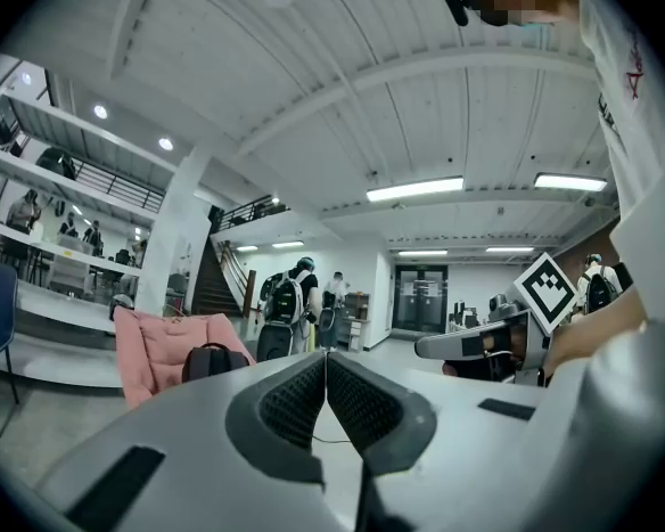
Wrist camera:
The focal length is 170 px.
[INFO] backpack pixel: x=208, y=361
